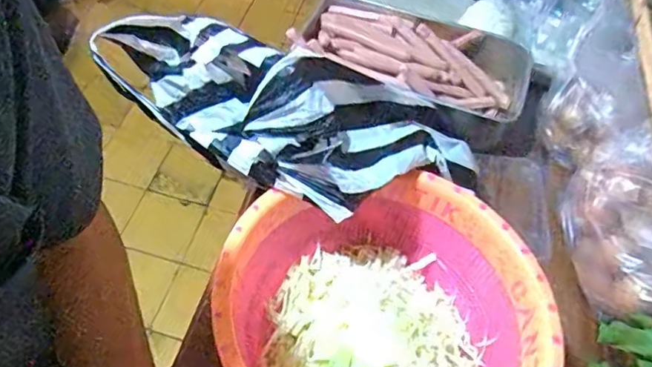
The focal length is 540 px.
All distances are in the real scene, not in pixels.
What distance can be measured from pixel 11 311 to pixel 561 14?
82.8 centimetres

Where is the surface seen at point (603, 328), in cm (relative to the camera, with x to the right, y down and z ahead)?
(27.4, 14.4, 56.8)

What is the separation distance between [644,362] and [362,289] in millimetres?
270

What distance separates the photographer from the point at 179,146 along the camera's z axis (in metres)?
1.585

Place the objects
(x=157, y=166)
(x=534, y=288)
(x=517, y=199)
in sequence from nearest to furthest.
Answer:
(x=534, y=288)
(x=517, y=199)
(x=157, y=166)

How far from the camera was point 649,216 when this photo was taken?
0.640m

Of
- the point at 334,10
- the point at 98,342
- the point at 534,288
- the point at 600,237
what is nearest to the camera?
the point at 98,342

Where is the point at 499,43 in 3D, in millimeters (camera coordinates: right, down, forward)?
(272, -222, 870)

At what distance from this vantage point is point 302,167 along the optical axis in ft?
1.840

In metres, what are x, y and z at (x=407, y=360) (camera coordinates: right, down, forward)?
(0.081, 0.178, 0.560)

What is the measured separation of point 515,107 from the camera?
0.849 m

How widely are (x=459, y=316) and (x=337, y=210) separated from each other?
20.6 centimetres

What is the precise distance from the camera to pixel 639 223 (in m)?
0.646

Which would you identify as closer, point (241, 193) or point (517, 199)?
point (517, 199)

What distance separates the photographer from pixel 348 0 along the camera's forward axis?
898 millimetres

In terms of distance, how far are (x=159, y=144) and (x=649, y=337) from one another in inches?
52.89

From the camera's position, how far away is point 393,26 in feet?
2.773

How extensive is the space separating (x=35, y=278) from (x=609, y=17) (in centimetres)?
79.0

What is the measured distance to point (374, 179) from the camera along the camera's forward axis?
0.561 meters

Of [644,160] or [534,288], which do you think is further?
[644,160]

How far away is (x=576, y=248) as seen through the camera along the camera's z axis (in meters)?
0.719

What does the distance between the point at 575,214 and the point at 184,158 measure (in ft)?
3.737

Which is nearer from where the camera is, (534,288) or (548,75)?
(534,288)
